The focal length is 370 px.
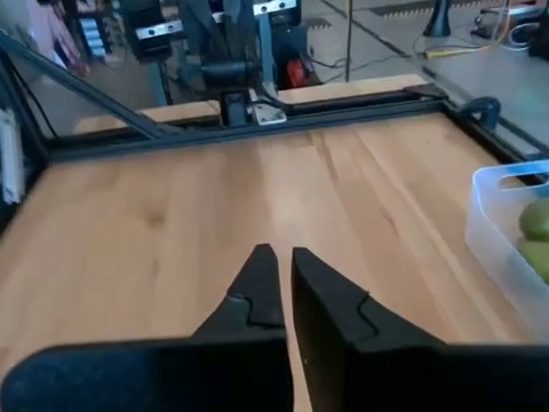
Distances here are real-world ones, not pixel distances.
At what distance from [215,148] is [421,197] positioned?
33.7 cm

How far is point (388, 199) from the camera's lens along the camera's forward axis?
1.628 feet

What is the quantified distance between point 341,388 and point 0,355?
16.61 inches

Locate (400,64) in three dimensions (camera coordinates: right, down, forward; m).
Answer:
(1.020, -1.145, 3.061)

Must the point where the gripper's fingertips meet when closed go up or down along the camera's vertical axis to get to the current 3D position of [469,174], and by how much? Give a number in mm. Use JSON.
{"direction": "up", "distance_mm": 62}

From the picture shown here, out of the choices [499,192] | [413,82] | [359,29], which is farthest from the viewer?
[359,29]

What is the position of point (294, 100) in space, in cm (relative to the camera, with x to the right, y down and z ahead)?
(3.9, -21.4, 75.4)

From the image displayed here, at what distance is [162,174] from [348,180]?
0.289m

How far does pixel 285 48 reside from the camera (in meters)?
2.248

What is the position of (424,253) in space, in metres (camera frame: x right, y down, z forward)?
(0.166, 0.053, 0.421)

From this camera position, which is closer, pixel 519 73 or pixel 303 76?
pixel 303 76

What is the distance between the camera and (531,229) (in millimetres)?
396

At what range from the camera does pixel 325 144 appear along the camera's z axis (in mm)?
618

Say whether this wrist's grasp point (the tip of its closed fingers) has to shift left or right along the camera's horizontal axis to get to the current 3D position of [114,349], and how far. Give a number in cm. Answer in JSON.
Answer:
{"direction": "left", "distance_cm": 1.9}

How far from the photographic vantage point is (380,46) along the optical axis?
3406 millimetres

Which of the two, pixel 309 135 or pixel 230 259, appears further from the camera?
pixel 309 135

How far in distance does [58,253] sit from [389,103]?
59.0cm

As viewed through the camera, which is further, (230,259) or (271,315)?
(230,259)

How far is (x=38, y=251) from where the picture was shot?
18.48 inches

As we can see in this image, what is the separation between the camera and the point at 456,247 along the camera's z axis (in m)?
0.423

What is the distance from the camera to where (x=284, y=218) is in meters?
0.483

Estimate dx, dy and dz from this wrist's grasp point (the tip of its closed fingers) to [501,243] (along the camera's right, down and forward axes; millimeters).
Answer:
(210, 16, 252)

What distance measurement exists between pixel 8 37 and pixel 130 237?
35.9 cm

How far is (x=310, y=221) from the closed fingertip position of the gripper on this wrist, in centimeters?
36.8

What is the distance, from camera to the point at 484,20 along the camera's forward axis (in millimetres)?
3407

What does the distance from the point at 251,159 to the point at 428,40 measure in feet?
11.255

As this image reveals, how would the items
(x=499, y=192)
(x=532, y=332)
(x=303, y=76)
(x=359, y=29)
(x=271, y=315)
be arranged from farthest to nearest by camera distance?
(x=359, y=29) > (x=303, y=76) > (x=499, y=192) > (x=532, y=332) > (x=271, y=315)
